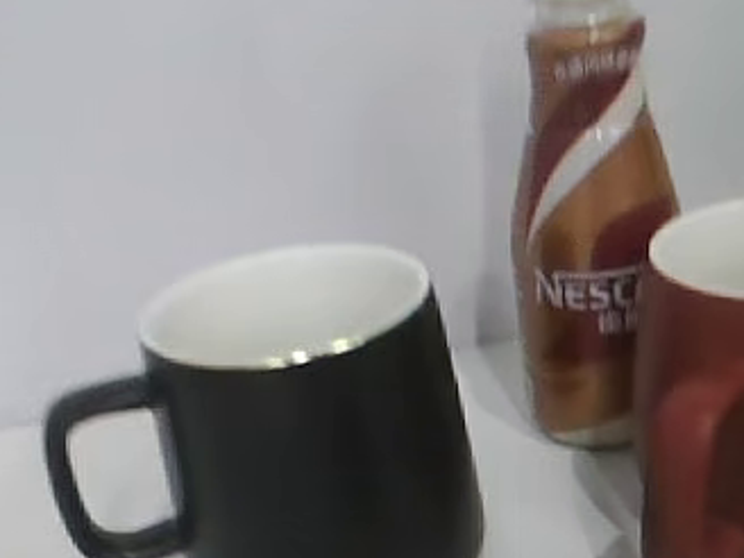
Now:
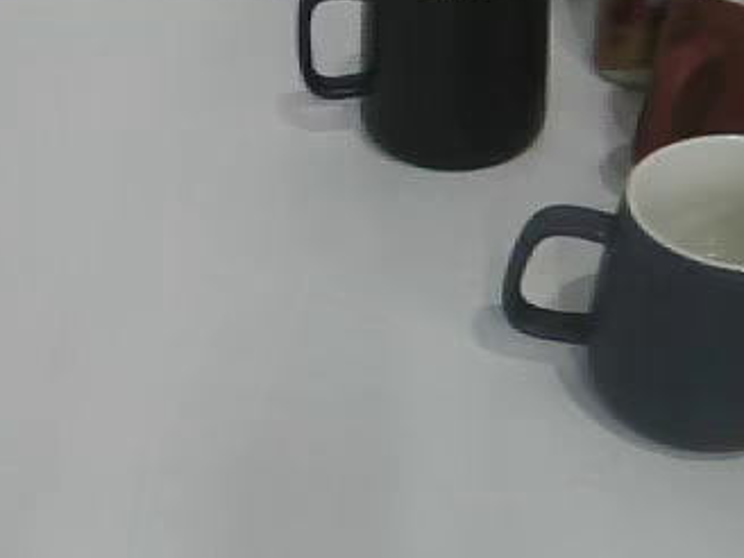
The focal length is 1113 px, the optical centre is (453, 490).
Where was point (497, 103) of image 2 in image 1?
[402, 523]
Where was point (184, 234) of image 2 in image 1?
out of view
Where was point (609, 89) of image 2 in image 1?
[571, 459]
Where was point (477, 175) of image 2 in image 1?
out of view
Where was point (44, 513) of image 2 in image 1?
out of view
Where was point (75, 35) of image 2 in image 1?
out of view
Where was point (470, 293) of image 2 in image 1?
out of view
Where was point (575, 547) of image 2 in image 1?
out of view
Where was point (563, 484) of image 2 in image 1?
out of view
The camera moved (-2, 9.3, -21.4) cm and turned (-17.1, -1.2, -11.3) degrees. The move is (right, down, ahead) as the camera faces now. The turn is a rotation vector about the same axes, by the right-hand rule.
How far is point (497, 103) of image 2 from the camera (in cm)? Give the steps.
In image 1: (402, 523)
Lens distortion: small
With the camera's turn undone = (402, 523) rotated by (17.1, 1.2, 11.3) degrees = (452, 177)
Shift in y = 177 - 103 = 74 px
Pixels from centre = 177 - 490 = -313 px
Depth = (focal length * move down - pixels from centre * move ahead) / shift = (1113 * 9.3 - (-313) * (-21.4)) / 74 = (10350.9 - 6698.2) / 74 = 3652.7 / 74 = 49.4 cm
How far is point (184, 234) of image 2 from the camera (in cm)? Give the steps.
In image 1: out of view, so can't triangulate
Estimated depth ≈ 48.1 cm
